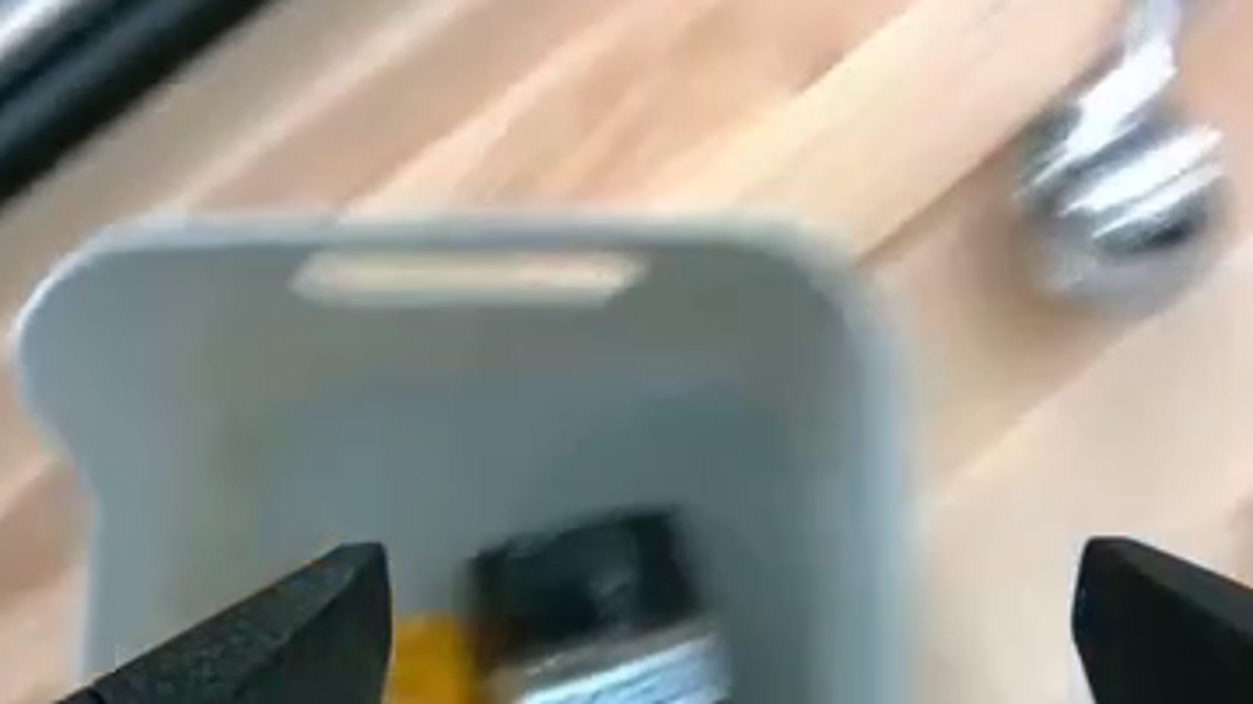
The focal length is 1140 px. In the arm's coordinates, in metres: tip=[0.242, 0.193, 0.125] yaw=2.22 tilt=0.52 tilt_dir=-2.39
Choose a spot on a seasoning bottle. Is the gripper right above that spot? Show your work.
Seasoning bottle: pixel (600, 646)
Spot straight below the gripper: (719, 584)
Gap right in the image: about -0.021 m
Gap up in the image: about -0.010 m
Image right, in the arm's axes = (cos(yaw), sin(yaw)) = (cos(2.22), sin(2.22)) = (-0.605, 0.797)
Image up, in the arm's axes = (-sin(yaw), cos(yaw)) = (-0.797, -0.605)
Move = gap right * image right + gap up * image up = -0.021 * (-0.605, 0.797) + (-0.010) * (-0.797, -0.605) = (0.021, -0.011) m
Goal = tip + move = (0.242, 0.193) + (0.021, -0.011) = (0.263, 0.182) m
Length of the move = sqrt(0.021^2 + (-0.011)^2) = 0.024 m
Lined up (within 0.02 m)? 0.024 >= 0.02, so no
